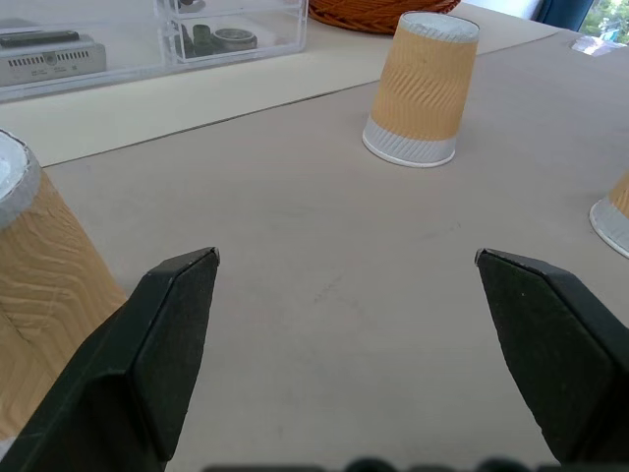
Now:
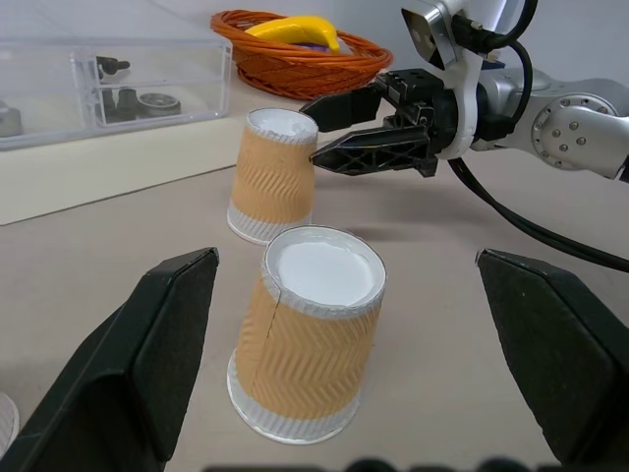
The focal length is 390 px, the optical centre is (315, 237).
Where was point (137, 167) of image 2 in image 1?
[220, 99]
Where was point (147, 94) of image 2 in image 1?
[222, 30]
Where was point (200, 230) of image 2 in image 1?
[297, 156]
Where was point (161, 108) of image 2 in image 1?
[238, 42]
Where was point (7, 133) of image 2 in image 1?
[93, 69]
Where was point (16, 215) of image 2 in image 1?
[111, 144]
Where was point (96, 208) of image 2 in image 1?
[187, 137]
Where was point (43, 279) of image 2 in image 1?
[147, 201]
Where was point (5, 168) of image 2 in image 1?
[94, 103]
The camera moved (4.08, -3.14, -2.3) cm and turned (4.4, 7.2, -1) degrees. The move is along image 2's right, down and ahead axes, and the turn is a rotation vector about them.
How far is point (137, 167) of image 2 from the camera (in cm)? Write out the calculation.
Same point in image 1: (220, 99)
Lens distortion: small
Corrected for the turn = (220, 99) rotated by (-4.4, -7.2, 1) degrees = (171, 125)
Shift in y = 125 − 167 = -42 px
Pixels from centre = 125 − 237 = -112 px
Depth = (focal length × move down − pixels from centre × move ahead) ÷ shift = (390 × (-3.14) − (-112) × (-2.3)) ÷ (-42) = (-1224.6 − 257.6) ÷ (-42) = -1482.2 ÷ (-42) = 35.3 cm
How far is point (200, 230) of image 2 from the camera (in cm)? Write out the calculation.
Same point in image 1: (297, 156)
Lens distortion: small
Corrected for the turn = (297, 156) rotated by (-4.4, -7.2, 1) degrees = (249, 185)
Shift in x = 249 − 200 = 49 px
Pixels from centre = 249 − 315 = -66 px
Depth = (focal length × move right − pixels from centre × move ahead) ÷ shift = (390 × 4.08 − (-66) × (-2.3)) ÷ 49 = (1591.2 − 151.8) ÷ 49 = 1439.4 ÷ 49 = 29.4 cm
